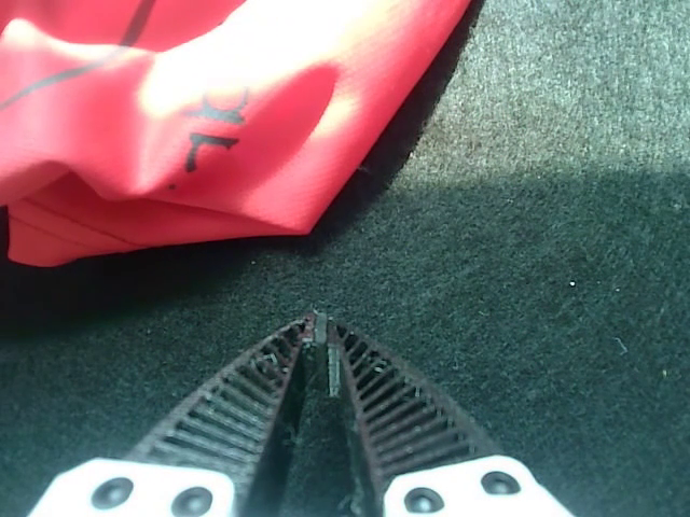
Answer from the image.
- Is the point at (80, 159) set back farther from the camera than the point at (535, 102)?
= no
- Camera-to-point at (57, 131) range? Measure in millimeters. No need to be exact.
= 107
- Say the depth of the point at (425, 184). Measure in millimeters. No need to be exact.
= 148
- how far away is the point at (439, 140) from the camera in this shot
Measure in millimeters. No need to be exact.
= 149
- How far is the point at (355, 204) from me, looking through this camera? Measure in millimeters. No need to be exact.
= 149
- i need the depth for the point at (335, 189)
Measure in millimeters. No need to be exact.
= 136
